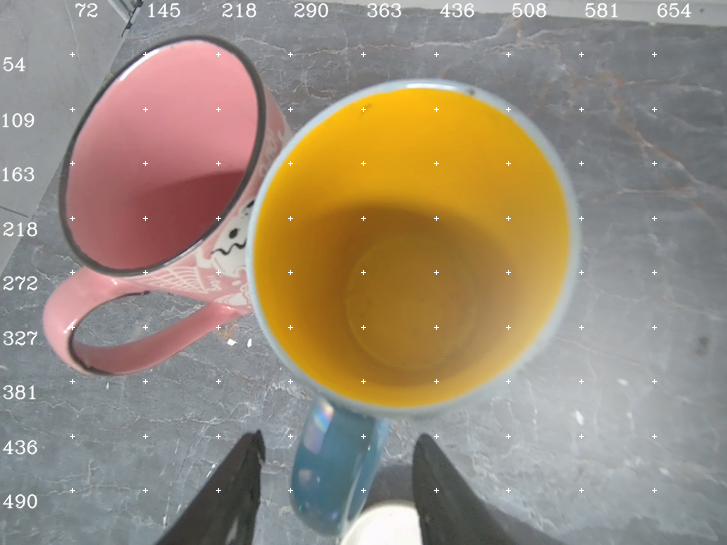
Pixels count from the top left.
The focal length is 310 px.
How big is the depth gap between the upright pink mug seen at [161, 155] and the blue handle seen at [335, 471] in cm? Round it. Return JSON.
{"result_cm": 5}

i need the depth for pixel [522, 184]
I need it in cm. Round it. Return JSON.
{"result_cm": 9}

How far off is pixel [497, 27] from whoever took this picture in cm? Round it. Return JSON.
{"result_cm": 22}

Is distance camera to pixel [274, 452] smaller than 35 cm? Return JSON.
{"result": true}

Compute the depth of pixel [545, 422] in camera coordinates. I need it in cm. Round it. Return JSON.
{"result_cm": 17}

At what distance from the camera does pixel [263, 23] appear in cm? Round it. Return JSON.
{"result_cm": 27}

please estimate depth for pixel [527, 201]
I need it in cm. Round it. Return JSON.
{"result_cm": 9}

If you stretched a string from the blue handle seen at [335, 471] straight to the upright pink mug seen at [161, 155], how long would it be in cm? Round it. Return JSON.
{"result_cm": 14}

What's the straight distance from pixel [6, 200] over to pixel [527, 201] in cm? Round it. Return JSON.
{"result_cm": 51}

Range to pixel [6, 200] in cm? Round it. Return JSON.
{"result_cm": 31}

